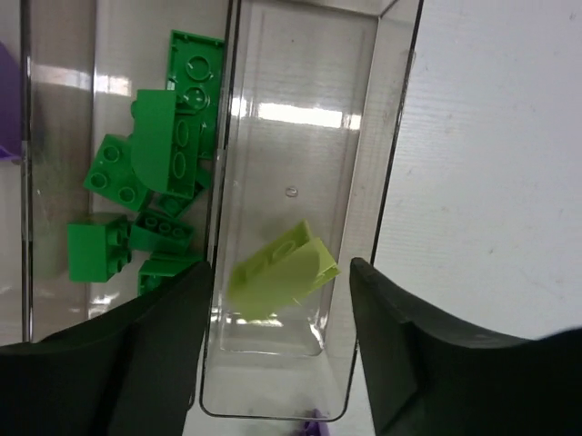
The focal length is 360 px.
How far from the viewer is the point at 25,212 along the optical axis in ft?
0.50

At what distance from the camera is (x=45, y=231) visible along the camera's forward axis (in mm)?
165

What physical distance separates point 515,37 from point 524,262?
14.8 centimetres

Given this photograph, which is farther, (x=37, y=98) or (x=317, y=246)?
(x=317, y=246)

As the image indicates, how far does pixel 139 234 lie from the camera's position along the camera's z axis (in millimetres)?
199

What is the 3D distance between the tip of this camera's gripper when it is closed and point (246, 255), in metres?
0.08

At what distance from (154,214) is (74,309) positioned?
8.6 cm

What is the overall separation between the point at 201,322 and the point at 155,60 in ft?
0.49

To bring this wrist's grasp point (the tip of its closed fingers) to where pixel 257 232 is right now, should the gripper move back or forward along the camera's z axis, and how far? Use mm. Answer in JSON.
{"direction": "forward", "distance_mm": 78}

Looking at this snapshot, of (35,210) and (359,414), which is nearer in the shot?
(35,210)

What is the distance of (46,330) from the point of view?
17.6cm

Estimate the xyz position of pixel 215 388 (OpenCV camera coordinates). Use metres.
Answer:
(-0.054, 0.116, 0.247)

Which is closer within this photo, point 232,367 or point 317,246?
point 317,246

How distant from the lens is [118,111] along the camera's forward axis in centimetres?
20.4

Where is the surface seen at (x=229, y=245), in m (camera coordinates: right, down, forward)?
(-0.040, 0.016, 0.227)

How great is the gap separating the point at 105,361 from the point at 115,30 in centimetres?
19.4

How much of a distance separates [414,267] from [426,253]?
1.2 cm

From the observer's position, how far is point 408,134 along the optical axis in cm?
22.4

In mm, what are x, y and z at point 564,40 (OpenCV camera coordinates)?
(169, -112, 221)

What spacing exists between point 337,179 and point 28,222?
16.2 cm

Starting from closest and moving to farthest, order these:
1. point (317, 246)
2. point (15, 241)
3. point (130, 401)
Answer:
1. point (130, 401)
2. point (317, 246)
3. point (15, 241)

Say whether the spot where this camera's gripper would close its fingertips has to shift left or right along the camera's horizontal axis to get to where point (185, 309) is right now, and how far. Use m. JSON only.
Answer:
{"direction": "left", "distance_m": 0.029}

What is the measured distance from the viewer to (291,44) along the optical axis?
0.21 m

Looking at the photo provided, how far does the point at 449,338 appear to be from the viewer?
6.8 centimetres

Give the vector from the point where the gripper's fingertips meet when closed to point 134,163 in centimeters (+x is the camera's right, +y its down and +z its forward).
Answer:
(-6.7, -4.5, 1.4)

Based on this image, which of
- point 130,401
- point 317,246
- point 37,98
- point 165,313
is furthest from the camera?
point 317,246

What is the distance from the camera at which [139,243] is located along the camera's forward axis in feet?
0.66
